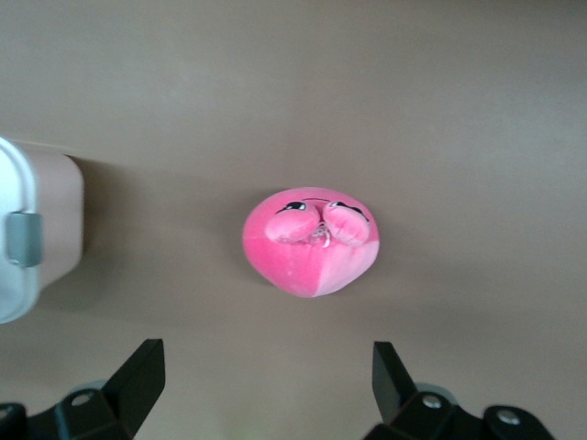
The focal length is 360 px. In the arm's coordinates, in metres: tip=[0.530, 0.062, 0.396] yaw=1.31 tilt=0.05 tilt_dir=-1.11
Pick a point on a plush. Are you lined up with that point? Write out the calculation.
Plush: at (310, 238)
Going straight down, the gripper lands at: (293, 240)
Gap right in the image ≈ 0.020 m
Gap up in the image ≈ 0.004 m
Image right, in the arm's axes = (cos(yaw), sin(yaw)) = (cos(1.31), sin(1.31)) = (0.258, 0.966)
Image up, in the arm's axes = (-sin(yaw), cos(yaw)) = (-0.966, 0.258)
Move = gap right × image right + gap up × image up = 0.020 × (0.258, 0.966) + 0.004 × (-0.966, 0.258) = (0.001, 0.020) m
Target = tip + move = (0.530, 0.062) + (0.001, 0.020) = (0.531, 0.082) m
Distance to move = √(0.001² + 0.020²) = 0.02002 m
Lined up (within 0.02 m)? 0.02002 ≥ 0.02, so no
